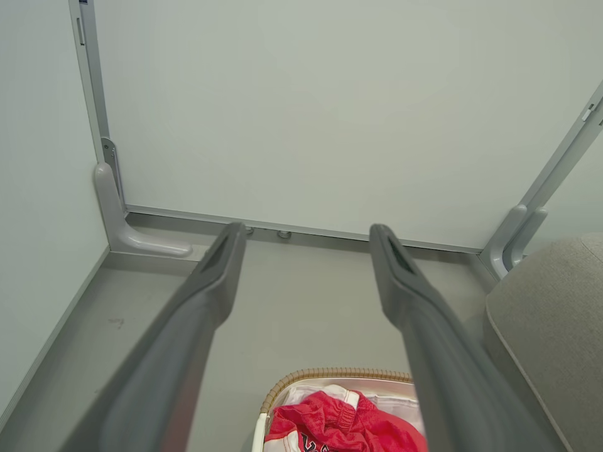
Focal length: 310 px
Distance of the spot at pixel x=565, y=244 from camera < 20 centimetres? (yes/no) No.
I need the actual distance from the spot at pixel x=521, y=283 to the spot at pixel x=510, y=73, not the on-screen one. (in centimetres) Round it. 40 centimetres.
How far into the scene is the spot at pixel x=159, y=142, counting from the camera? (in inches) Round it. 24 inches.
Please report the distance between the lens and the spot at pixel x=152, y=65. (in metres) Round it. 0.52 metres.
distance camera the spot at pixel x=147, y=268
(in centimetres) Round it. 67 centimetres.
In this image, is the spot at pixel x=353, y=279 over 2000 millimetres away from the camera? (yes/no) No.
